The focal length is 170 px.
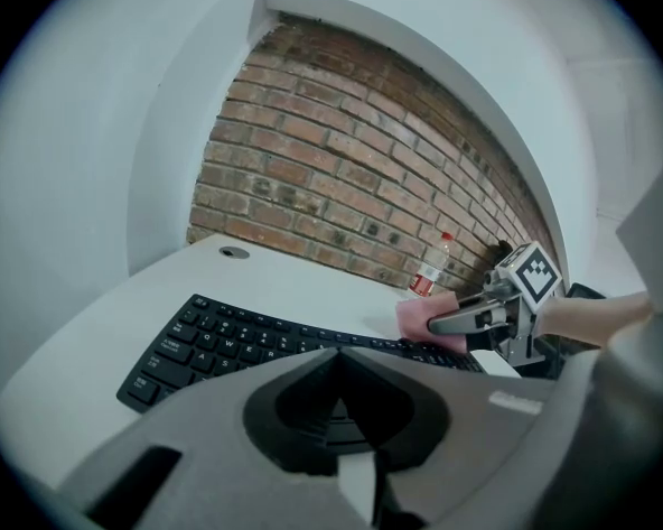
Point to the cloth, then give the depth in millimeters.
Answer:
(417, 316), 230 millimeters

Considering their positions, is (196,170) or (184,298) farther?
(196,170)

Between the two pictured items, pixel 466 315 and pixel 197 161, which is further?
pixel 197 161

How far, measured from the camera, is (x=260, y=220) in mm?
424

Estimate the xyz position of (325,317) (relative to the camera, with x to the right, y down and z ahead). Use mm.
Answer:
(-10, 84, 261)

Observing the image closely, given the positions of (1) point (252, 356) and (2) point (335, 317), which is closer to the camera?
(1) point (252, 356)

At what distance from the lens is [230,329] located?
136 mm

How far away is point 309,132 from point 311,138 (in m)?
0.016

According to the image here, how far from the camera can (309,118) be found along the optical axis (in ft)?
1.155

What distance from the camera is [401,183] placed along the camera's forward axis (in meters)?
0.446

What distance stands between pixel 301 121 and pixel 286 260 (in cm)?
36.2

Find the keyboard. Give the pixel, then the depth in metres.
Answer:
(229,340), 0.127 metres

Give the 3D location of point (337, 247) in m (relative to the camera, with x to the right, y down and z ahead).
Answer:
(0.018, -0.052, 0.483)

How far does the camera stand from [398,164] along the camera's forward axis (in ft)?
1.395

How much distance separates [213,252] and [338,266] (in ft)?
1.084

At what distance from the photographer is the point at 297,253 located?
0.472 m

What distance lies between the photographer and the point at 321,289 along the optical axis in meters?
0.348

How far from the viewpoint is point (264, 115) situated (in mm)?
332

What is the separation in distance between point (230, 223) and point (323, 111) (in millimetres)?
384
